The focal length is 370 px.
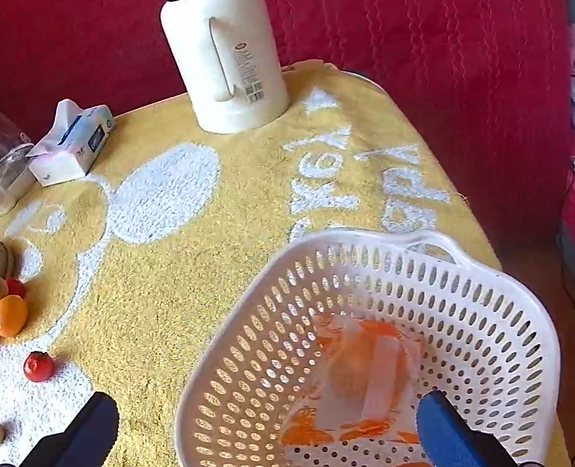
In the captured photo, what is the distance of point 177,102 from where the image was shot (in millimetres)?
537

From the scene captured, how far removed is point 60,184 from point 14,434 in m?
0.363

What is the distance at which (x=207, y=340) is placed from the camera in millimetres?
261

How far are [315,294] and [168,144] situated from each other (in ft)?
1.100

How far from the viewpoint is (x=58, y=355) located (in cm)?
27.2

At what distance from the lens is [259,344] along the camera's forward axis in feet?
0.656

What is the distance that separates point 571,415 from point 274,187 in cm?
99.1

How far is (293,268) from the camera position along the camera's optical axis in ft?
0.703

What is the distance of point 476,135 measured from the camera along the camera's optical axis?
0.898 meters

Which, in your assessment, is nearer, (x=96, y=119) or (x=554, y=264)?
(x=96, y=119)

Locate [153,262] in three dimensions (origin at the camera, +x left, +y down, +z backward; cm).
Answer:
(12.2, 2.4, -32.5)

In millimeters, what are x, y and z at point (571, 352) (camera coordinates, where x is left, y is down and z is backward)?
(-839, 303, -815)

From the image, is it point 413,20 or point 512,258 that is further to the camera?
point 512,258

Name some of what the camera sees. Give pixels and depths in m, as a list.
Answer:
- white basket (480, 283): 0.184 m

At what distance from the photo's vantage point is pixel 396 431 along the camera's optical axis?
0.164 m

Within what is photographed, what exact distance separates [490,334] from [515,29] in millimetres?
950

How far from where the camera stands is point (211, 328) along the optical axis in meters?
0.269
